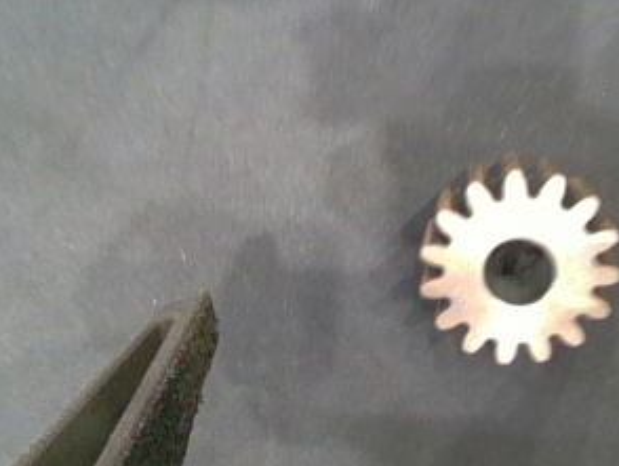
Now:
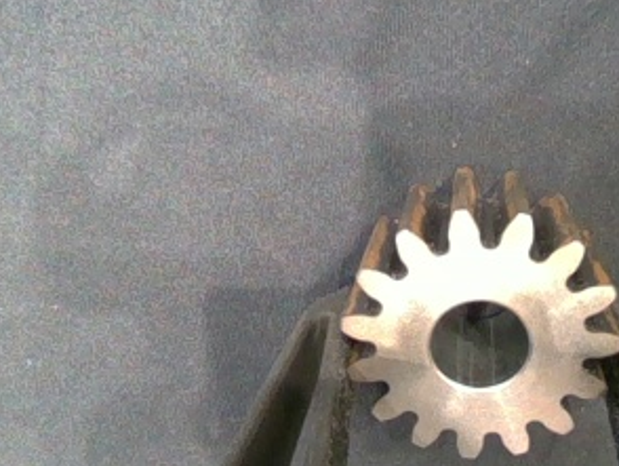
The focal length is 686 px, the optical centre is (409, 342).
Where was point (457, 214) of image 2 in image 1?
[512, 172]
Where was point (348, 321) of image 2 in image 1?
[425, 253]
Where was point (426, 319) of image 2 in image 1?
[482, 251]
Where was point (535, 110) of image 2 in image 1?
[559, 115]
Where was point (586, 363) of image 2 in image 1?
[595, 289]
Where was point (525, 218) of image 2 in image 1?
[559, 177]
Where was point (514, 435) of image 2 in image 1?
[540, 345]
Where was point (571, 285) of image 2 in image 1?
[587, 230]
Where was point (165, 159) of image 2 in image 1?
[286, 141]
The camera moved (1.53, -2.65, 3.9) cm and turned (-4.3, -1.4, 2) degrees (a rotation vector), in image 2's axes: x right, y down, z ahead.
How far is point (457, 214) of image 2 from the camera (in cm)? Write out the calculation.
In image 1: (512, 172)
Lens distortion: small
Without the rotation = (512, 172) rotated by (4.3, 1.4, -2) degrees = (525, 112)
Disparity in y = 112 - 214 = -102 px
Pixels from centre = 112 - 342 = -230 px
Depth = (focal length * move down - pixels from centre * move ahead) / disparity = (686 * (-2.65) - (-230) * 3.9) / (-102) = (-1817.9 - (-897)) / (-102) = -920.9 / (-102) = 9.0 cm
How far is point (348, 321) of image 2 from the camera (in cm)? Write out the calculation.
In image 1: (425, 253)
Lens distortion: small
Without the rotation = (425, 253) rotated by (4.3, 1.4, -2) degrees = (438, 199)
Disparity in y = 199 - 321 = -122 px
Pixels from centre = 199 - 342 = -143 px
Depth = (focal length * move down - pixels from centre * move ahead) / disparity = (686 * (-2.65) - (-143) * 3.9) / (-122) = (-1817.9 - (-557.7)) / (-122) = -1260.2 / (-122) = 10.3 cm
